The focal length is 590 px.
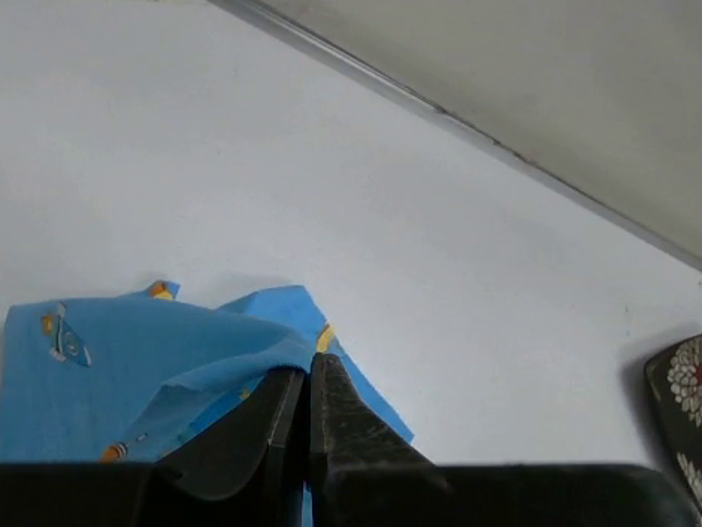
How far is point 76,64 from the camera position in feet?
1.628

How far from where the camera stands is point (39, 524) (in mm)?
30

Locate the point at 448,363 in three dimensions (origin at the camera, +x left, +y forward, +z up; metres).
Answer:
(-0.095, 0.570, -0.098)

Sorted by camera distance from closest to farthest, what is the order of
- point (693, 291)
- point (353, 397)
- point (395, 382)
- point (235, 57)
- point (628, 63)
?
point (353, 397), point (395, 382), point (235, 57), point (628, 63), point (693, 291)

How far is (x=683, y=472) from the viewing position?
0.660m

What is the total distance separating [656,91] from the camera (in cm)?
64.8

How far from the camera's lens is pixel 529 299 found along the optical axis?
0.656 meters

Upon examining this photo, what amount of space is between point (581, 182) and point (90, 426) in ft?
2.257

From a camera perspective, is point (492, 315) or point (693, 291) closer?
point (492, 315)

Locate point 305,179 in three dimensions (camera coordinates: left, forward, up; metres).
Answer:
(0.044, 0.568, 0.080)

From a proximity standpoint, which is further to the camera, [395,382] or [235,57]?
[235,57]

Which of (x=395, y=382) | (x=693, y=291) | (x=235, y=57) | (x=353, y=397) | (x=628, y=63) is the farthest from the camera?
(x=693, y=291)

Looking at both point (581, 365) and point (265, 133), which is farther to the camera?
point (581, 365)

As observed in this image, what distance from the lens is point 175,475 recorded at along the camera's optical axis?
70 millimetres

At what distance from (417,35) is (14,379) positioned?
1.673 ft

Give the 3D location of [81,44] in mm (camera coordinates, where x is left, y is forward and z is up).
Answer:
(233, 505, 189)

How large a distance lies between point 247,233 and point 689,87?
49.1 centimetres

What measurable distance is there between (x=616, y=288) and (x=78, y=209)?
62.0 centimetres

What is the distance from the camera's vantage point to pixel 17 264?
0.416 m

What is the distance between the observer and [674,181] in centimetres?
76.0

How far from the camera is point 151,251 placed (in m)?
0.468

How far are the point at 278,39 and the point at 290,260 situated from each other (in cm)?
24.8

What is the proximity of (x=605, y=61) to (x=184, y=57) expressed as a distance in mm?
427
